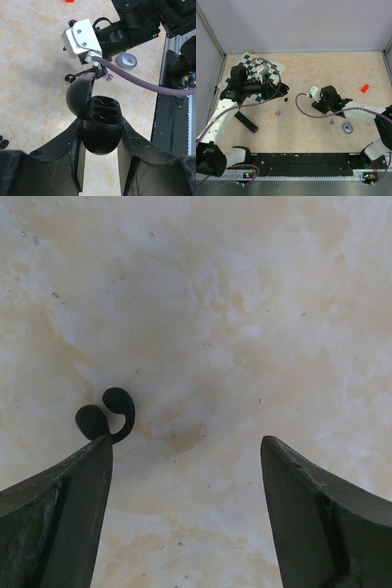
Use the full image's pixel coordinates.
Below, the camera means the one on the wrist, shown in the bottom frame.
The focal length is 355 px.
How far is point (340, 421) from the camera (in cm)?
22.3
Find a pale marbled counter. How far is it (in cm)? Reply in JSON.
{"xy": [355, 319], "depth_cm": 21.2}
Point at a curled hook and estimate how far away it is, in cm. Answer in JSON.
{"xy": [100, 418], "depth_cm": 16.4}
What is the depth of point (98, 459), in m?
0.12
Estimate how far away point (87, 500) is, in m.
0.11
